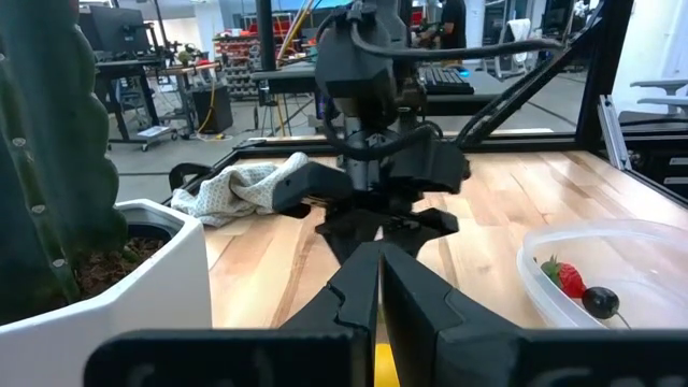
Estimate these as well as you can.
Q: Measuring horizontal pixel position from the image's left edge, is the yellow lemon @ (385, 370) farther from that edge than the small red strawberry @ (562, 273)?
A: no
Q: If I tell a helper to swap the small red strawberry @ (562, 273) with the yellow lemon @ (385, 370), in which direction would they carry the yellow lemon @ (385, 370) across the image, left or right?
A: right
